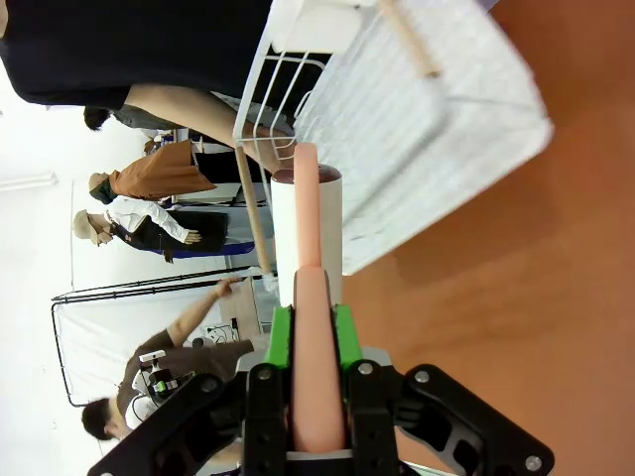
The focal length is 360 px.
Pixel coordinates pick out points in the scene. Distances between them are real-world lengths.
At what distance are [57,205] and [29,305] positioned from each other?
1497 millimetres

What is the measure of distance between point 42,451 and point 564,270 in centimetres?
549.6

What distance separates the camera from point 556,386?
0.327 metres

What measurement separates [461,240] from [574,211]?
171 mm

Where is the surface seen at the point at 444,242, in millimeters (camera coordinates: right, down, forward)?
(178, -2, 488)

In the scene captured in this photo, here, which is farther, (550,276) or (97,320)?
(97,320)

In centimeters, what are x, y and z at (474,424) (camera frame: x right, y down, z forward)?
(4.8, 5.6, 9.4)

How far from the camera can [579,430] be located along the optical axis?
0.289 m

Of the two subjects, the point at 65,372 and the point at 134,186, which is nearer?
the point at 134,186

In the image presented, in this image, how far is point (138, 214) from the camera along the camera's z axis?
7.176ft

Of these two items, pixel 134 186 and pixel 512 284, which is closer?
pixel 512 284

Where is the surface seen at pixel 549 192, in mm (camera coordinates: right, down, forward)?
(250, -55, 329)

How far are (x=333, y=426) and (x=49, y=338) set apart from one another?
5.187m

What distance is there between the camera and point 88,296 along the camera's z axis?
2.998m

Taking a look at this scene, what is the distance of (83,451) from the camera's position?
11.119 ft

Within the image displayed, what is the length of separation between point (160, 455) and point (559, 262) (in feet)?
1.288

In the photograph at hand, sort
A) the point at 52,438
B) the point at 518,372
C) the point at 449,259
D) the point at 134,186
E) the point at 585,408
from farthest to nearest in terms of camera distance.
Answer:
the point at 52,438 > the point at 134,186 > the point at 449,259 > the point at 518,372 > the point at 585,408

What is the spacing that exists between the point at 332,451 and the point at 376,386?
0.027 meters

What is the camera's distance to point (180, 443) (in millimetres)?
97

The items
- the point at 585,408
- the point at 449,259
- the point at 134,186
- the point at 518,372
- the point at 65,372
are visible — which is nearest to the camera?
the point at 585,408

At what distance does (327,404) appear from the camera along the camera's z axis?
11.8 centimetres

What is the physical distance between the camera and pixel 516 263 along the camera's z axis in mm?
379

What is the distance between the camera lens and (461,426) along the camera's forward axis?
9.7 centimetres
